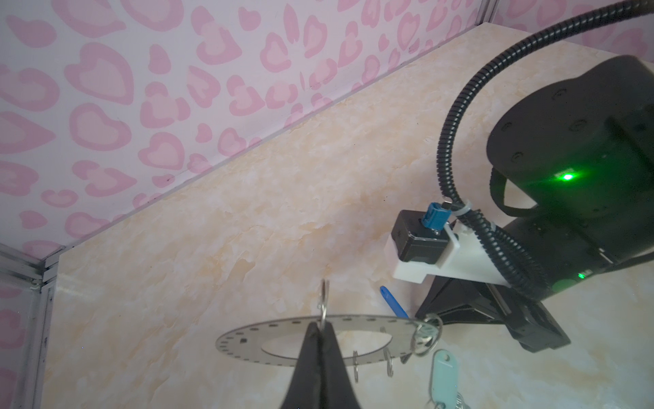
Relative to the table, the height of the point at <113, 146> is 3.9 inches.
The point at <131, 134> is 4.1 inches above the table.
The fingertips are 7.6 inches off the table.
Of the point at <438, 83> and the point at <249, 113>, the point at <249, 113> is higher.
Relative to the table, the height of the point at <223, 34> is 7.0 inches.
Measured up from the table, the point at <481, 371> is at 0.0 inches.
